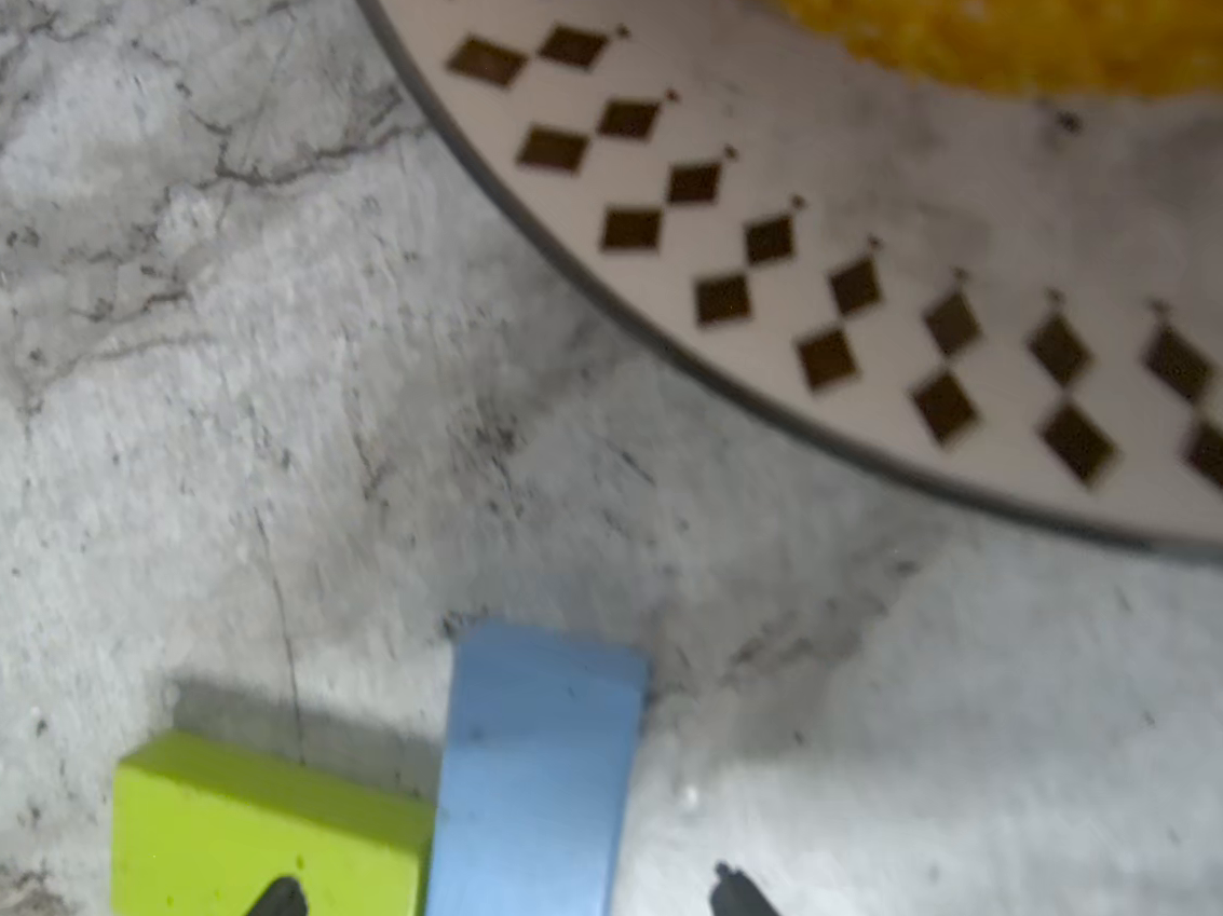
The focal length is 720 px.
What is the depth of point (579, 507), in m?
0.118
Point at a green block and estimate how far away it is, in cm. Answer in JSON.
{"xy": [223, 817], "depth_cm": 12.4}
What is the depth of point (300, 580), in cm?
13.4
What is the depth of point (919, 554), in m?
0.105
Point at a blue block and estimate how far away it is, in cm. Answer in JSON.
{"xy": [547, 696], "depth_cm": 10.6}
